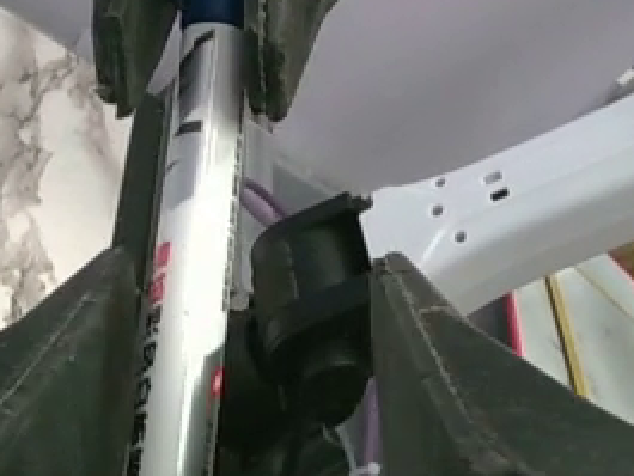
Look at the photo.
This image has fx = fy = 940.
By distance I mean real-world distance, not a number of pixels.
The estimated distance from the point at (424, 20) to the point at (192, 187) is 62.1 centimetres.
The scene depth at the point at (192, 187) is 12.1 centimetres.
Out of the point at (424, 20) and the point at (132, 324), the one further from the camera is the point at (424, 20).
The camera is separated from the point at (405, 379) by 10.1 centimetres.
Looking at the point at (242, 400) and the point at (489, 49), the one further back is the point at (489, 49).
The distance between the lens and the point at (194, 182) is 12.1 centimetres.
